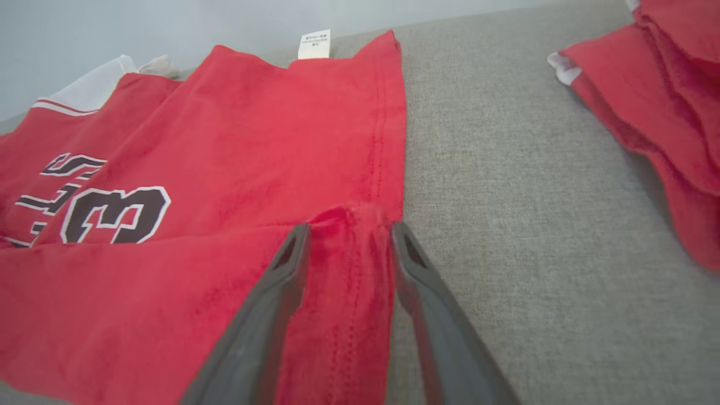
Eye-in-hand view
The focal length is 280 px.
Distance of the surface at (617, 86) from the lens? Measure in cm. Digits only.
12.5
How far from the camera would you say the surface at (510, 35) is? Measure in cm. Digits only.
19.2
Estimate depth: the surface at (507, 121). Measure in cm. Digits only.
14.7
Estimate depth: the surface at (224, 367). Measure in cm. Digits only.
5.9
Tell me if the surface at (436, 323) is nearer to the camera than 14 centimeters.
yes
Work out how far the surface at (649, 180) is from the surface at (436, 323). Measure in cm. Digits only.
12.4
